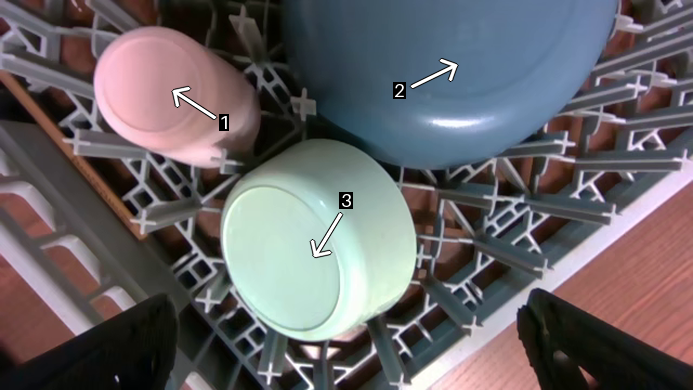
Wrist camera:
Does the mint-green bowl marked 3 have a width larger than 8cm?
Yep.

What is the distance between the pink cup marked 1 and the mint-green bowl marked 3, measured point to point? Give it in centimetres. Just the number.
10.2

